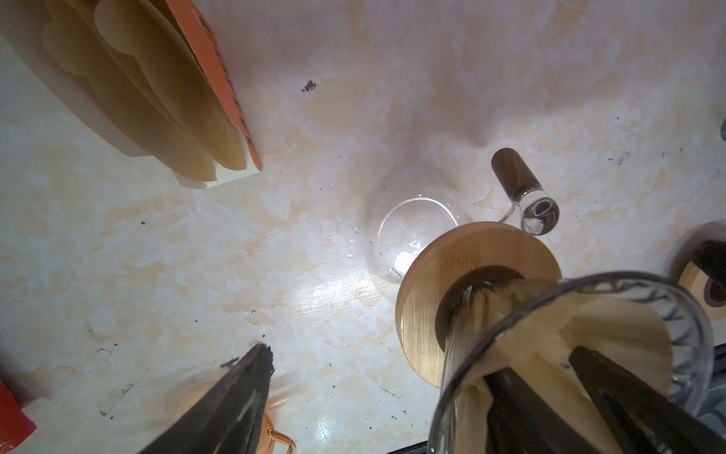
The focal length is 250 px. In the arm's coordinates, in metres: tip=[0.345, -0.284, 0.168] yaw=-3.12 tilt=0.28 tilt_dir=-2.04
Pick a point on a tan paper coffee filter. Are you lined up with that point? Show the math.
Tan paper coffee filter: pixel (613, 330)
Spot straight below the gripper: (342, 235)
Gap right in the image ≈ 0.105 m
Gap up in the image ≈ 0.003 m
Image right, in the arm's axes = (cos(yaw), sin(yaw)) = (cos(-3.12), sin(-3.12)) = (-1.000, -0.022)
Image up, in the arm's axes = (-sin(yaw), cos(yaw)) = (0.022, -1.000)
Move = gap right × image right + gap up × image up = 0.105 × (-1.000, -0.022) + 0.003 × (0.022, -1.000) = (-0.105, -0.005) m
New position = tip + move = (0.345, -0.284) + (-0.105, -0.005) = (0.240, -0.289) m
Distance to move = √((-0.105)² + (-0.005)²) = 0.105 m
Lined up (within 0.02 m)? 0.105 ≥ 0.02, so no
